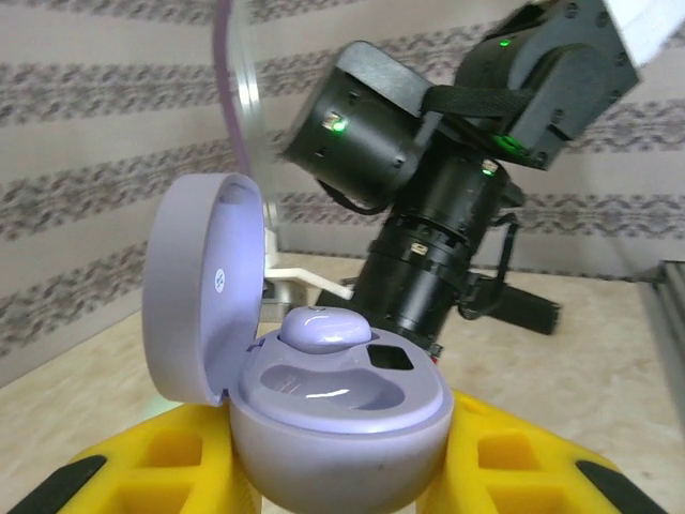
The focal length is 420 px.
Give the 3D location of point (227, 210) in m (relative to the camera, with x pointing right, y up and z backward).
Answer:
(-0.022, 0.010, -0.087)

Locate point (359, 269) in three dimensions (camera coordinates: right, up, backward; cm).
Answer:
(4.2, -1.6, -75.0)

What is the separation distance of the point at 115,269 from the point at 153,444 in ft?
2.169

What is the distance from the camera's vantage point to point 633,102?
1.930 feet

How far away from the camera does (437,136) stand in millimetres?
230

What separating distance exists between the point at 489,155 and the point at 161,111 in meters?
0.633

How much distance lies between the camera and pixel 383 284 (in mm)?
224

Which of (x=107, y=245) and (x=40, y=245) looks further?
(x=107, y=245)

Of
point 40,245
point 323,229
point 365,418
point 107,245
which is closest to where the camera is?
point 365,418

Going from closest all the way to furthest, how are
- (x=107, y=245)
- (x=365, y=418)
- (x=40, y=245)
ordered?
(x=365, y=418), (x=40, y=245), (x=107, y=245)

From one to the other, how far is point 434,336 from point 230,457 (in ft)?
0.577

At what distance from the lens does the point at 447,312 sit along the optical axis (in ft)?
0.756

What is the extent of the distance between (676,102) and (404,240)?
0.584 meters

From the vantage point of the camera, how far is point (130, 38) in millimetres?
641

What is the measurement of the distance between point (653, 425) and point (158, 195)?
718 mm

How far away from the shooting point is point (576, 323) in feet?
1.684

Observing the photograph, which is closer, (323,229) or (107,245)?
(107,245)

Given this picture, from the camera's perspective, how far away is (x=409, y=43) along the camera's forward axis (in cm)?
69.5

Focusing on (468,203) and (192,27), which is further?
(192,27)

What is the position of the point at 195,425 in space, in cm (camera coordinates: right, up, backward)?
(-2.3, -2.8, -7.0)

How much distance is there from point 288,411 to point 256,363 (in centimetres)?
1.9

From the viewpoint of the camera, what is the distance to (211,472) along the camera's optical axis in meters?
0.058

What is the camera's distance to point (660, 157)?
59.6 cm
